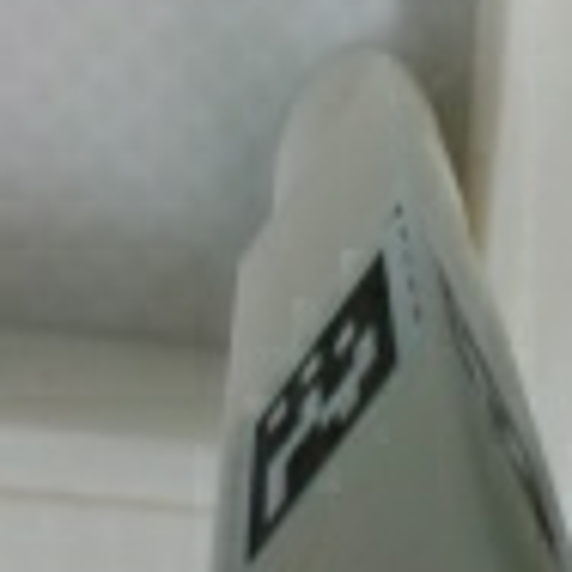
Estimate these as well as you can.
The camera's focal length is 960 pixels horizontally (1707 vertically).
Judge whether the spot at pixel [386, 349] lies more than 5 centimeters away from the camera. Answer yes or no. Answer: yes
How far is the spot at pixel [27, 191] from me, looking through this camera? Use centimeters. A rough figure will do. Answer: approx. 18 centimeters
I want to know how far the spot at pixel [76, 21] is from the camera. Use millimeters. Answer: approx. 178 millimeters
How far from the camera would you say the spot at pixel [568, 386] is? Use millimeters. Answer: approx. 164 millimeters
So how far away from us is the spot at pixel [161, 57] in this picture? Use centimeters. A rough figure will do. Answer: approx. 18 centimeters
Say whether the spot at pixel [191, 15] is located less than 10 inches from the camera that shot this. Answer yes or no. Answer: yes
